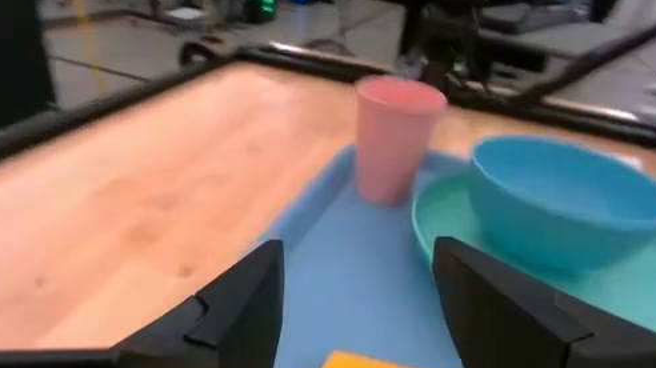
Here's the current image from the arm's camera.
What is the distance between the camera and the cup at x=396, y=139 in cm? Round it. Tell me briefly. It's about 39 centimeters away.
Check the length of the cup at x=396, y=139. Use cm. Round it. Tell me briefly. close to 13 centimeters
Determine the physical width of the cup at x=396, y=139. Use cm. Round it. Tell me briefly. Looks like 7 centimeters.
